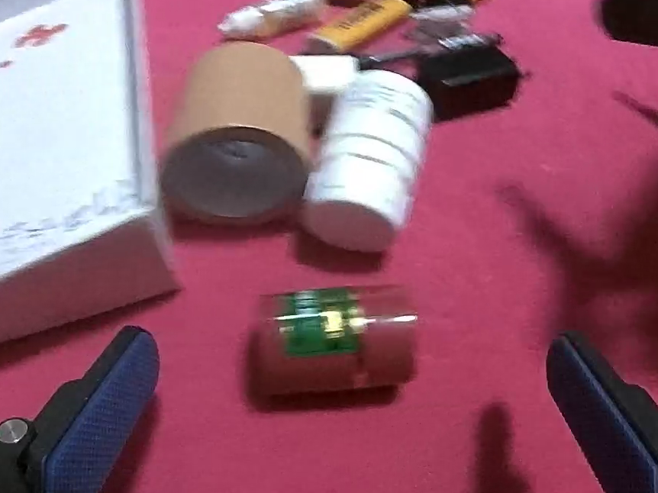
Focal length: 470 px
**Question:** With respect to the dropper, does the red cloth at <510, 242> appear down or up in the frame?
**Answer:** down

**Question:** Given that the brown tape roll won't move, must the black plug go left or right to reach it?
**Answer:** left

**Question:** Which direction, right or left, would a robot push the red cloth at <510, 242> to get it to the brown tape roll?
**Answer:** left

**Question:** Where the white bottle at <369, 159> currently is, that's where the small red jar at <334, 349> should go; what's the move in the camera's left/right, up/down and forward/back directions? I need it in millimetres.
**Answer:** 10 mm to the right, then 50 mm up, then 31 mm forward

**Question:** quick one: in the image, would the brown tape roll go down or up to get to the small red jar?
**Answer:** down

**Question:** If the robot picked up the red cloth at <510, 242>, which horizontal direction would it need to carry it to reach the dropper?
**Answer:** left

